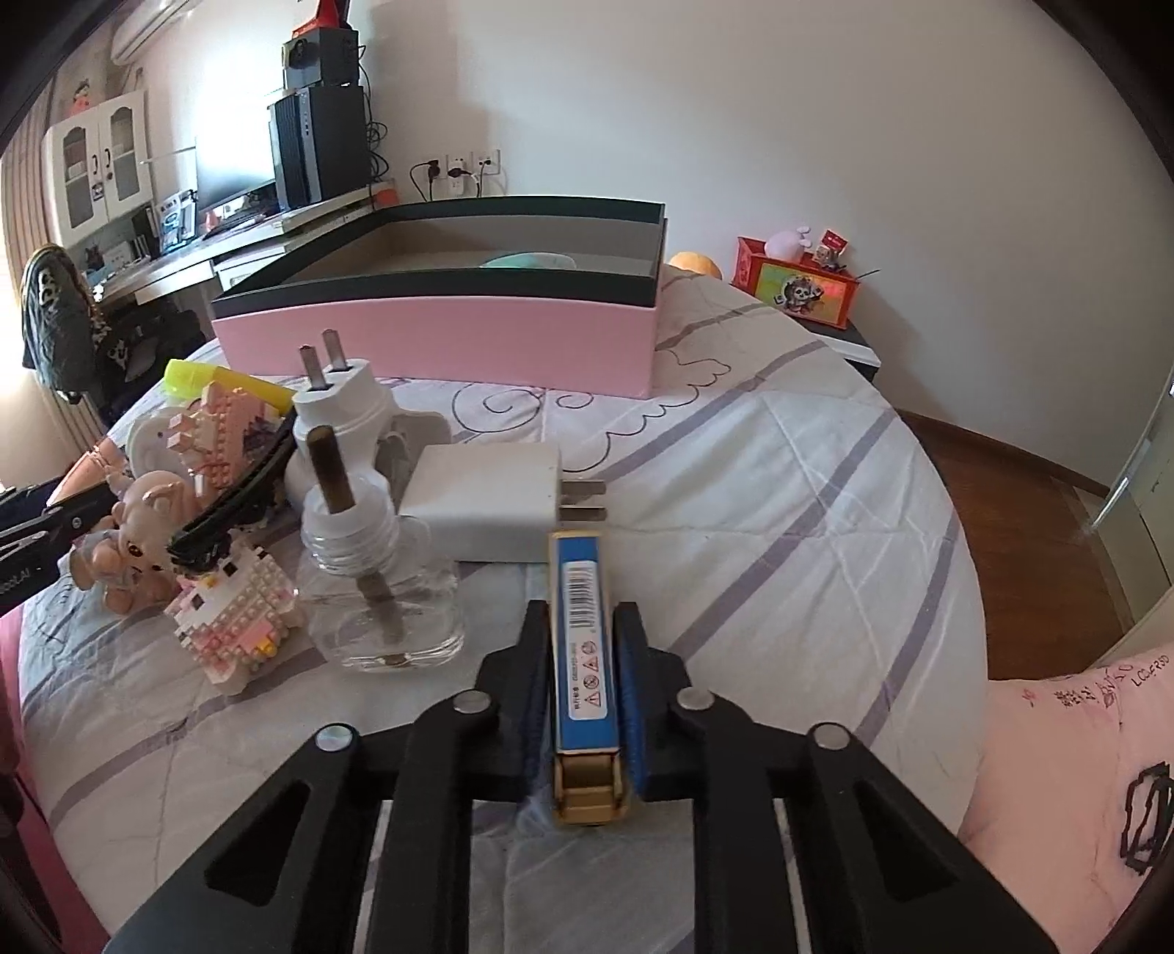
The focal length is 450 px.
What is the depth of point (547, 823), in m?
0.088
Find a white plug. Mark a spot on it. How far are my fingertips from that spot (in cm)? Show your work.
Where the fingertips would meet: pixel (582, 627), depth ≈ 12.9 cm
White plug: pixel (491, 501), depth ≈ 13.6 cm
Forward = object depth - fingertip depth = 13.6 - 12.9 = 0.7 cm
Right of the fingertips ≈ -2.8 cm
Down from the fingertips ≈ -3.7 cm
Distance = √(forward² + right² + down²) = √(0.7² + (-2.8)² + (-3.7)²) = 4.7 cm
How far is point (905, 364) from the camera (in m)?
1.281
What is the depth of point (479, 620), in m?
0.129
